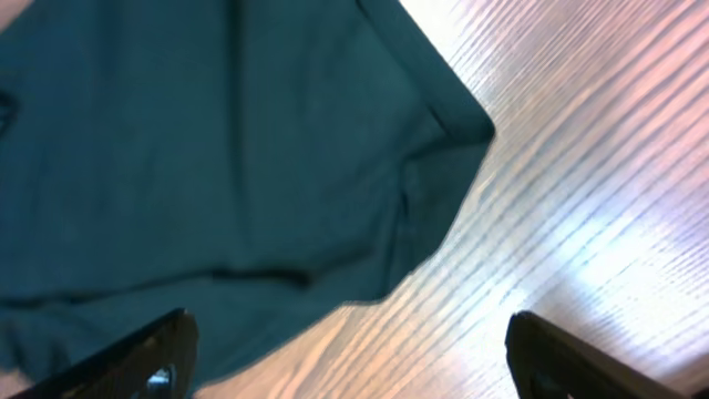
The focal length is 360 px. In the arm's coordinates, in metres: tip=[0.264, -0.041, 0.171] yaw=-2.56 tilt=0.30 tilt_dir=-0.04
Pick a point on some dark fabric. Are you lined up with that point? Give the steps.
Dark fabric: pixel (245, 142)
Going straight down, the gripper lands at: (412, 185)
Gap right in the image ~ -0.137 m
Gap up in the image ~ 0.027 m
Image right, in the arm's axes = (cos(yaw), sin(yaw)) = (cos(-2.56), sin(-2.56)) = (-0.836, -0.549)
Image up, in the arm's axes = (-sin(yaw), cos(yaw)) = (0.549, -0.836)
Move = gap right * image right + gap up * image up = -0.137 * (-0.836, -0.549) + 0.027 * (0.549, -0.836) = (0.129, 0.053) m
New position = tip + move = (0.264, -0.041) + (0.129, 0.053) = (0.393, 0.012) m
Distance to move = sqrt(0.129**2 + 0.053**2) = 0.139 m
Lined up (within 0.02 m)? 0.139 >= 0.02, so no
